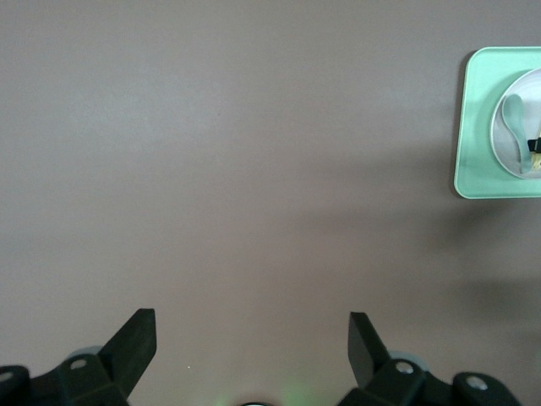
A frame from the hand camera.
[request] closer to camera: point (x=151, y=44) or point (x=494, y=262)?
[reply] Point (x=151, y=44)
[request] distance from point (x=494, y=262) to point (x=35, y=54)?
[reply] 0.925 meters
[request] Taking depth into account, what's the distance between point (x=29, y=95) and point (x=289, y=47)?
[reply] 0.453 meters
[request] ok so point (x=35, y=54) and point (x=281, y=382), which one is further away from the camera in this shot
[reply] Point (x=281, y=382)
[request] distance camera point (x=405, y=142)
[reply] 0.598 meters
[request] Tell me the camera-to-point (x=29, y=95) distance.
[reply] 0.556 meters
